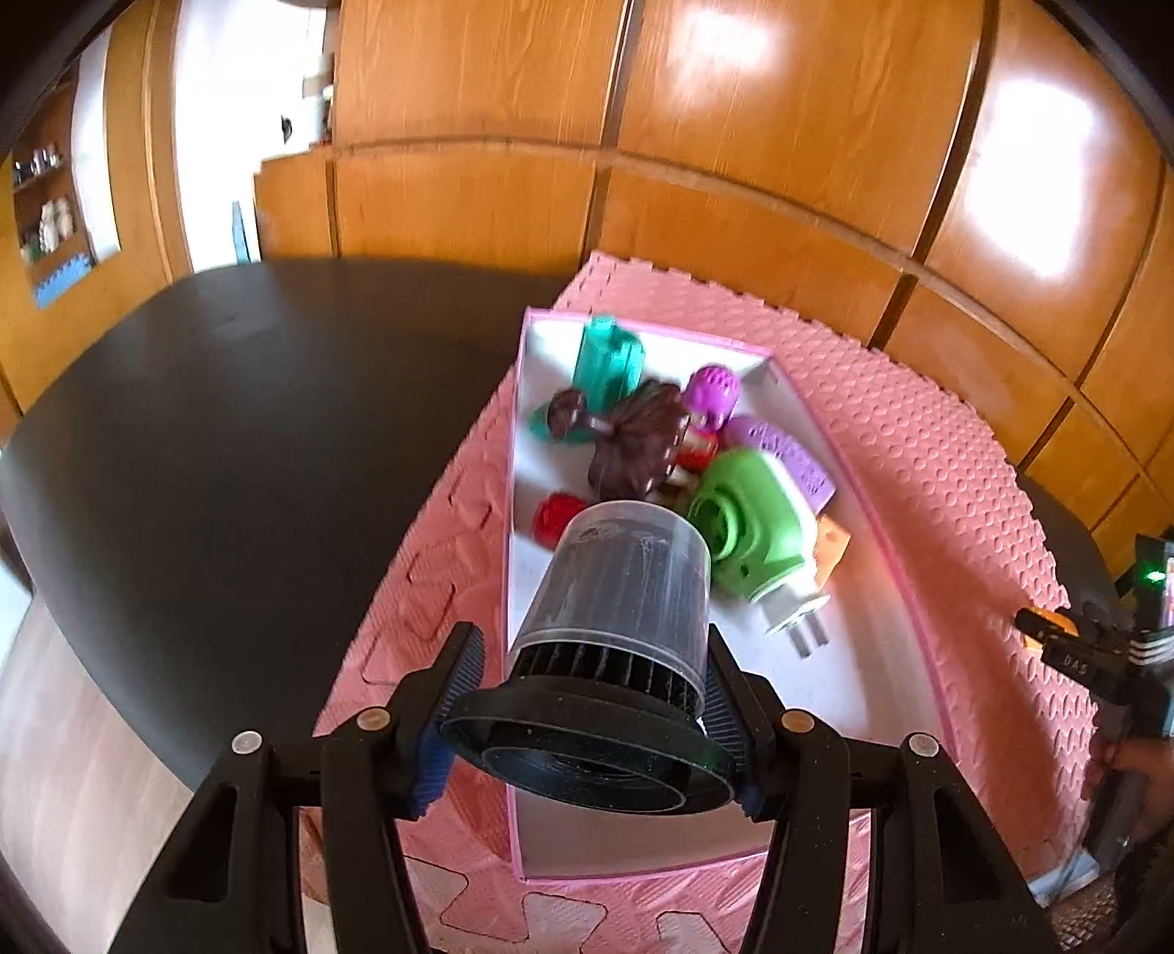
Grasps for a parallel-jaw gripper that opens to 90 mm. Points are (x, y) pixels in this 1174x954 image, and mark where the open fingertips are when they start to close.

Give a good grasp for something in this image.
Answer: [[621, 911], [645, 827]]

